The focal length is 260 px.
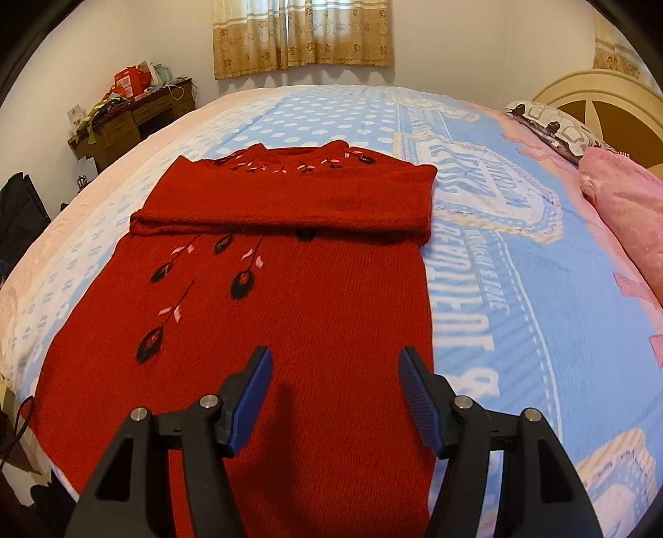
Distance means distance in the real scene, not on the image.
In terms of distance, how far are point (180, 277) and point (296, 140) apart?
13.88 inches

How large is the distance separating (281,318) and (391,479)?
0.12m

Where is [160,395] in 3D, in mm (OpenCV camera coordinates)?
(-111, 71, 126)

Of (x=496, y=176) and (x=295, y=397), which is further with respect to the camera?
(x=496, y=176)

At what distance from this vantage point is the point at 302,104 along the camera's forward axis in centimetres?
63.9

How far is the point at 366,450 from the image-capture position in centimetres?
10.6

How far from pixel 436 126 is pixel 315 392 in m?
0.63

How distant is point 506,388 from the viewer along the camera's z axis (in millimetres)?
122

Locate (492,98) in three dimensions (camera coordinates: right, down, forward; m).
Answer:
(1.283, -1.514, 1.336)

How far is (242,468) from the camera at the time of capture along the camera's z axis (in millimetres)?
100

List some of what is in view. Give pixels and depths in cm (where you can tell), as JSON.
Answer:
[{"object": "thick band", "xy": [286, 203]}, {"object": "red knitted sweater", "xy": [290, 298], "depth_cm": 17.9}]

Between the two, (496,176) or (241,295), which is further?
(496,176)

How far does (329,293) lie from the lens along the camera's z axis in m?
0.18

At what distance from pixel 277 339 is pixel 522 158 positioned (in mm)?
639

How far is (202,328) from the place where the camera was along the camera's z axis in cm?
16.3

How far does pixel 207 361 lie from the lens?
145 mm

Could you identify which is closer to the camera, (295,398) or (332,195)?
(295,398)

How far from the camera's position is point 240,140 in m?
0.46
